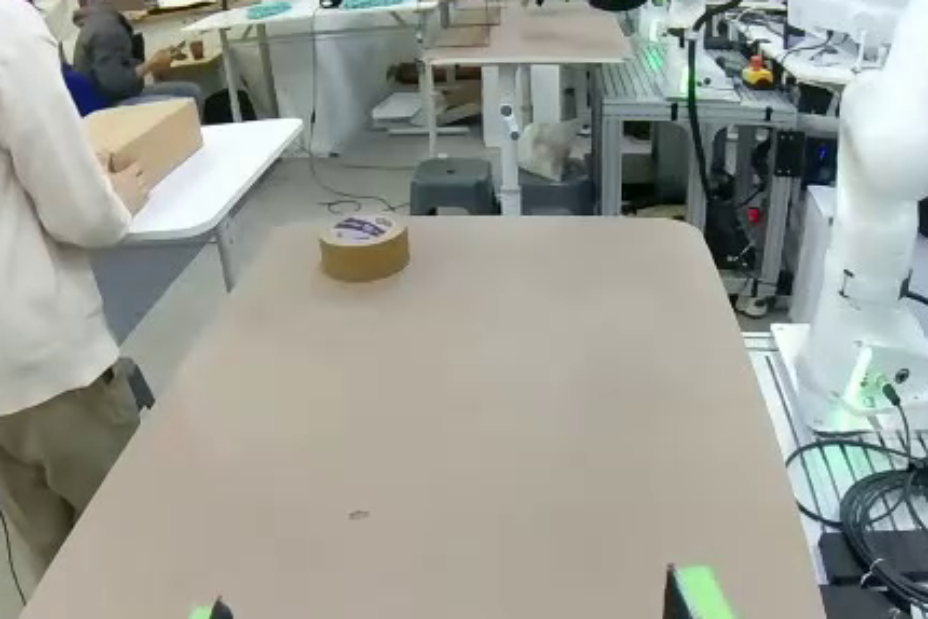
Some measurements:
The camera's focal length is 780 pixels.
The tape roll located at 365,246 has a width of 4in.
